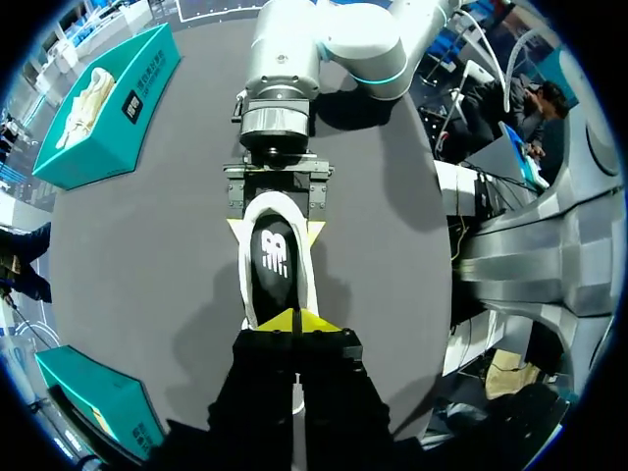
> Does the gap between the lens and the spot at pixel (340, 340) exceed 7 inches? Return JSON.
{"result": false}
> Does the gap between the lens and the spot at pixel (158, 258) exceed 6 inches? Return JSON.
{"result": true}
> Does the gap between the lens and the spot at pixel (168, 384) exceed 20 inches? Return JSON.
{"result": false}
